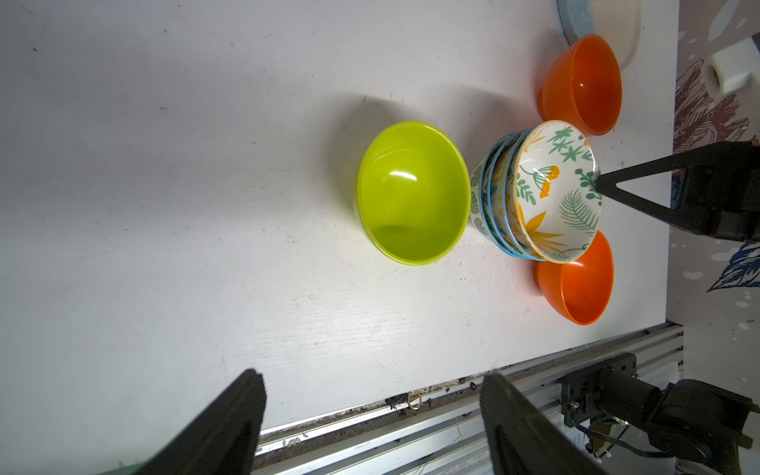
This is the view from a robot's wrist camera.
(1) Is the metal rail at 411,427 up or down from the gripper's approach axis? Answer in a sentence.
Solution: Shift down.
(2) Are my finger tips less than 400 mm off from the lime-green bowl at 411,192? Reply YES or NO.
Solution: YES
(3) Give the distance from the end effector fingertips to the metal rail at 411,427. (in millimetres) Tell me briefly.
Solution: About 244 mm from the metal rail at 411,427.
